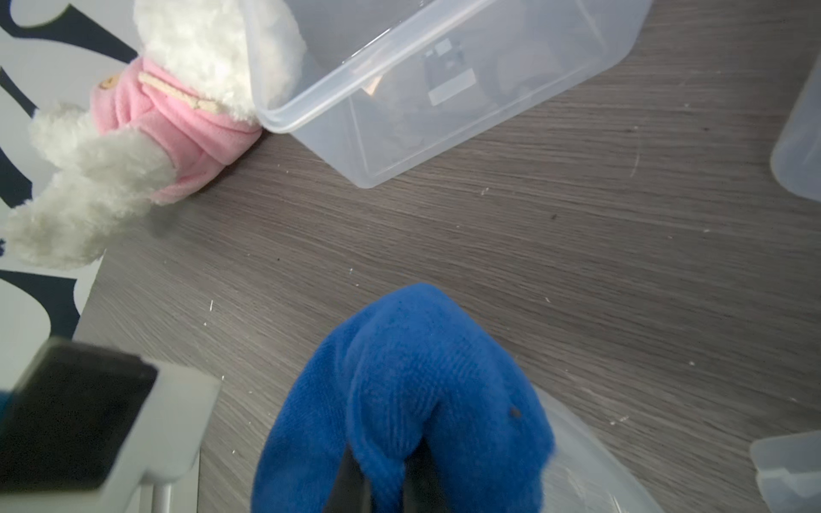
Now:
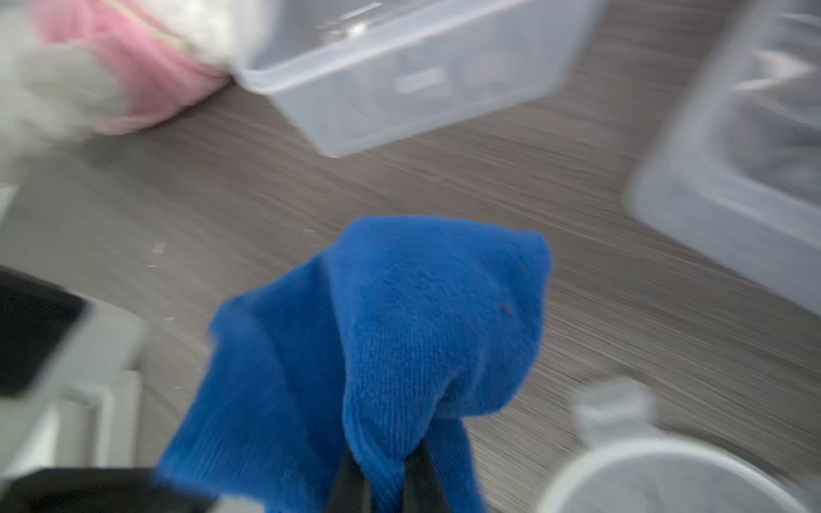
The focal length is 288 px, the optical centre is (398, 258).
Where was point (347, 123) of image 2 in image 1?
[377, 148]
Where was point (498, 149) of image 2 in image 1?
[561, 143]
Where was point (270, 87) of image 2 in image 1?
[288, 125]
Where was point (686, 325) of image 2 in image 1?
out of view
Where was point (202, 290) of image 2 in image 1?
[251, 345]
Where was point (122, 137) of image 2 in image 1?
[179, 205]
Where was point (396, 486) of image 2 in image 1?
on the gripper
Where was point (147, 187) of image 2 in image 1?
[200, 248]
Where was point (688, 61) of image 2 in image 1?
out of view
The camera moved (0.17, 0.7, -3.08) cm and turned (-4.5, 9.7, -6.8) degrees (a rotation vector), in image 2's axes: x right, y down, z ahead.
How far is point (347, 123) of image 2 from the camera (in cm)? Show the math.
In image 1: (377, 148)
Lens distortion: small, but non-square pixels can throw off triangulation
Depth ≈ 20.3 cm
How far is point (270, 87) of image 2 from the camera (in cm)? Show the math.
In image 1: (288, 125)
Lens distortion: small, but non-square pixels can throw off triangulation
Depth ≈ 15.6 cm
